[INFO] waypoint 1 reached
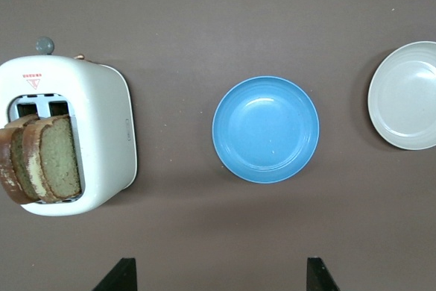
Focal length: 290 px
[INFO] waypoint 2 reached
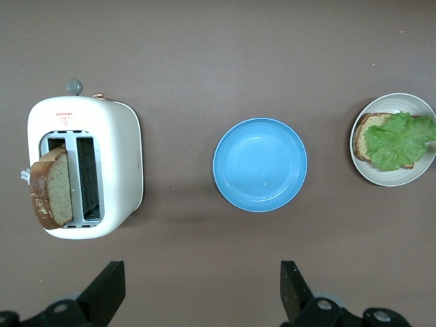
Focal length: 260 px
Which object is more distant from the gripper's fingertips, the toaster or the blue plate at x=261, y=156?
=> the blue plate
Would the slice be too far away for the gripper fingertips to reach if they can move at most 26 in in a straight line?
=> nope
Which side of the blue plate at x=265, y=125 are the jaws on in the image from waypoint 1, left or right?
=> left
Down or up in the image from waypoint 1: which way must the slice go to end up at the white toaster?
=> up
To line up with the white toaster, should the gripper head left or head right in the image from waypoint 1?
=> left
